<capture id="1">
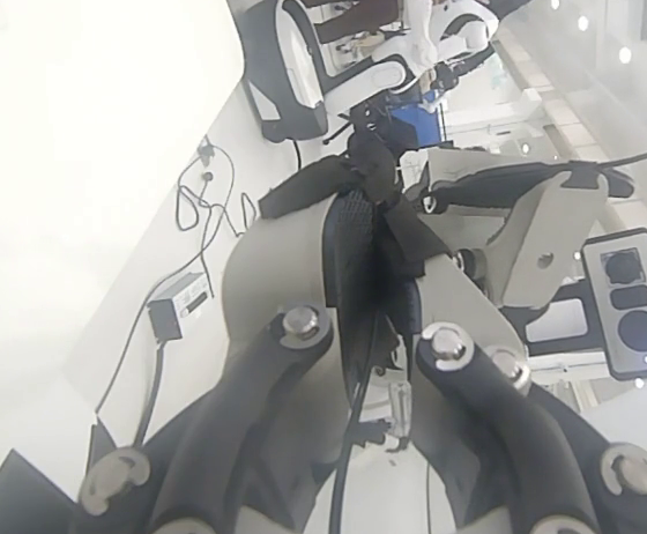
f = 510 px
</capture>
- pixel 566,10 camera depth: 583.5 cm
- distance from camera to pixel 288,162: 294.7 cm
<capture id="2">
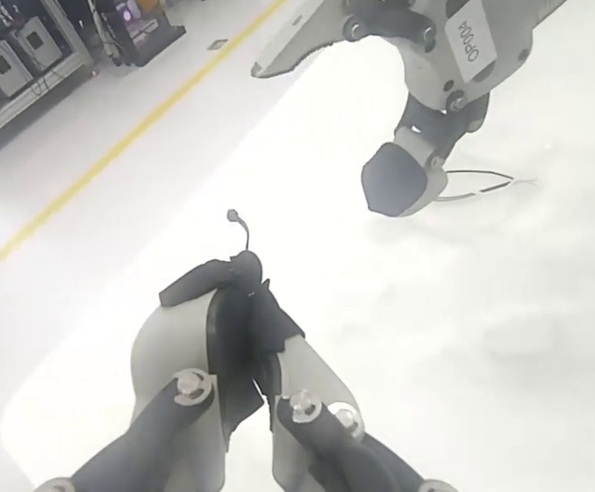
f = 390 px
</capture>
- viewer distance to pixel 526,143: 48.0 cm
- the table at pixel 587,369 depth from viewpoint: 30.2 cm
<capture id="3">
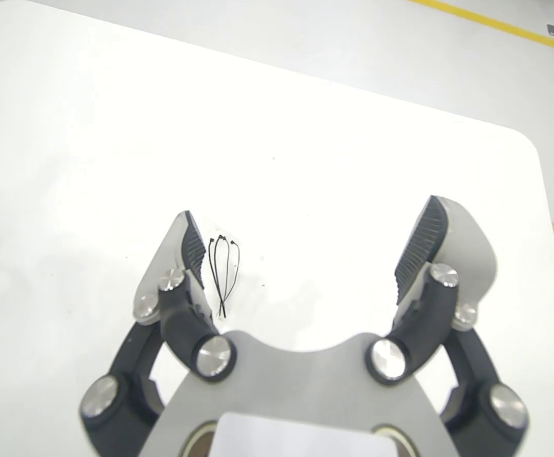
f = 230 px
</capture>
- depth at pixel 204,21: 121.4 cm
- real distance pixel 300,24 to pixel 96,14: 112.5 cm
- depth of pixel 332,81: 113.7 cm
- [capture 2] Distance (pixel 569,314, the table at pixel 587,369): 4.8 cm
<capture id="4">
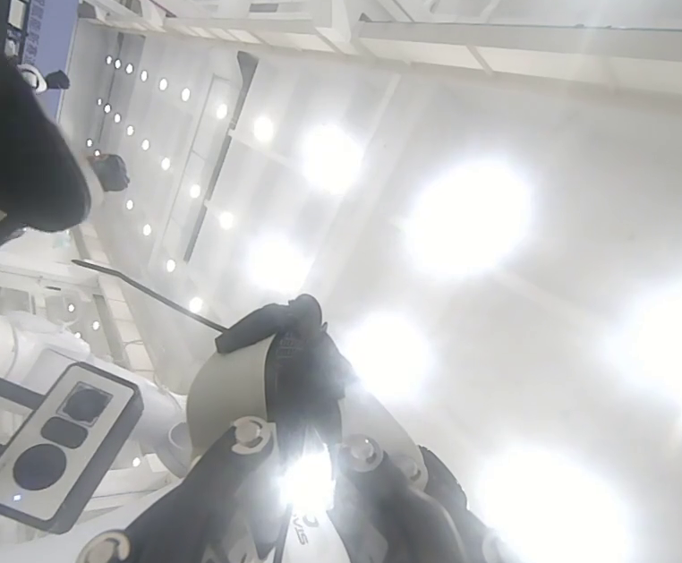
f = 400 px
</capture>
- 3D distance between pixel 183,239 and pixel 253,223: 144.1 cm
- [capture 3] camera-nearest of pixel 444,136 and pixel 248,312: Pixel 248,312
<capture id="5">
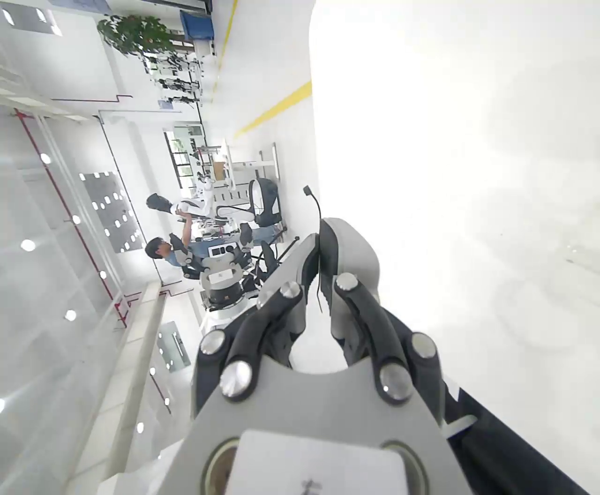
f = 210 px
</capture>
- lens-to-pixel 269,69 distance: 224.8 cm
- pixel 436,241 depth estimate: 26.9 cm
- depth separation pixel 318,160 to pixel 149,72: 406.8 cm
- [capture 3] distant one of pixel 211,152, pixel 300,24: Pixel 300,24
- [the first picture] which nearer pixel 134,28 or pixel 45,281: Pixel 45,281
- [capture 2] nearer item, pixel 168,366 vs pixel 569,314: Pixel 168,366
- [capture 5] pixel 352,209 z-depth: 41.6 cm
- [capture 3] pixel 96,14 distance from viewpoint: 120.9 cm
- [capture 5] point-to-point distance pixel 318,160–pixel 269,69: 241.5 cm
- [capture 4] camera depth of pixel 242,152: 595.8 cm
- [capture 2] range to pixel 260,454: 30.1 cm
